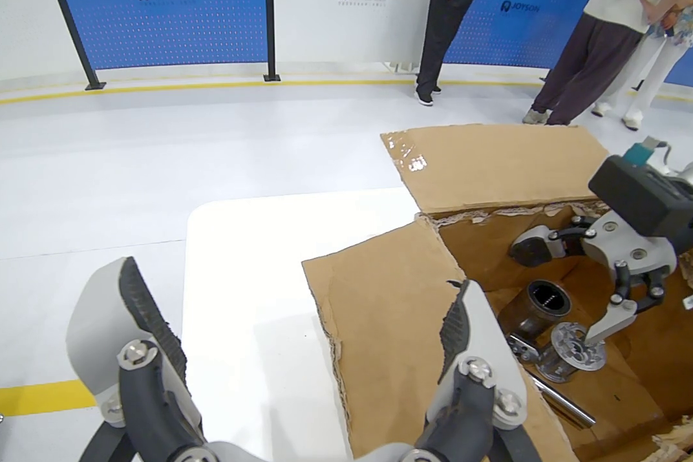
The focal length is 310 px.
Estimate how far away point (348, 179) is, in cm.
178.6
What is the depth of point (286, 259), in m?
0.450
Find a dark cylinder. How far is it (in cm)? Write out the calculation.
Location: (542, 304)
Endpoints: (518, 294), (548, 328)
Size in pixels = √((548 - 518)² + (328 - 294)²) = 45 px
True size ≈ 4.8 cm
Distance from the camera = focal length · true size / size in pixels = 310 · 4.8 / 45 = 33.1 cm
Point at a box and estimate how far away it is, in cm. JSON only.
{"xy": [379, 313], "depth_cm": 24.0}
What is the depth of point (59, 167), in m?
1.724
